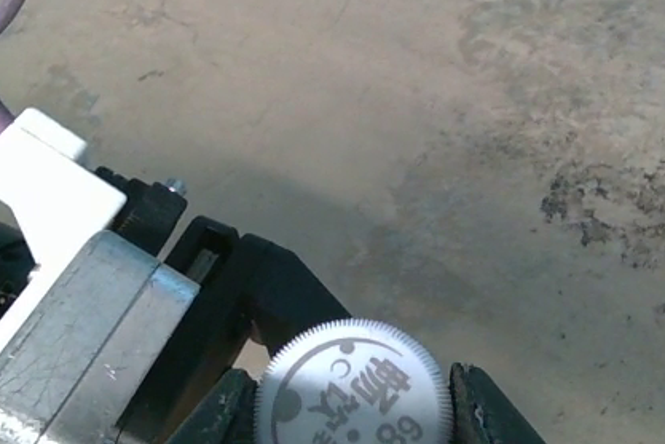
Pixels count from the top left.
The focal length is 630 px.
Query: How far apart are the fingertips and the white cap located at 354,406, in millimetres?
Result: 8 millimetres
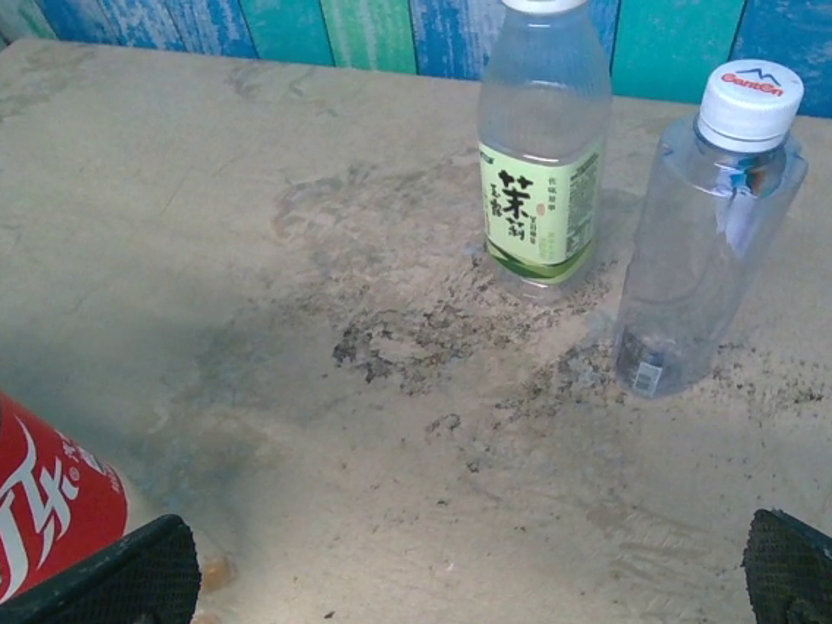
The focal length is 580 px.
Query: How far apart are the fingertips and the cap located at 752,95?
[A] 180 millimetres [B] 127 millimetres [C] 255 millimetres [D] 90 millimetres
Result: [A] 180 millimetres
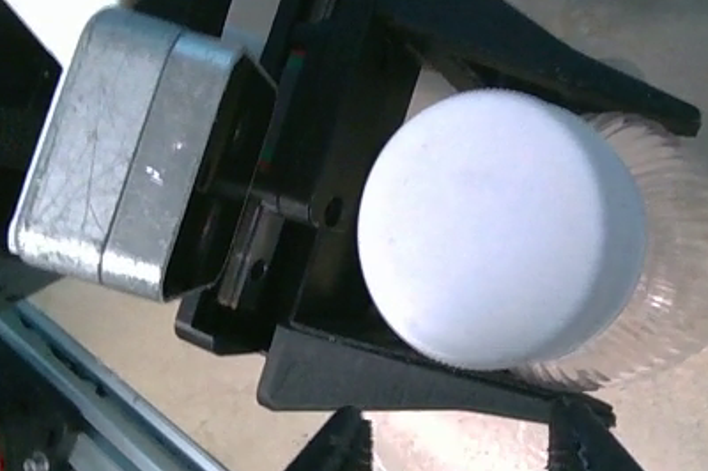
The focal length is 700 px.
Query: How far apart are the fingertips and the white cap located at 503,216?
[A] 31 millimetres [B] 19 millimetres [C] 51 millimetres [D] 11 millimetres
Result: [A] 31 millimetres
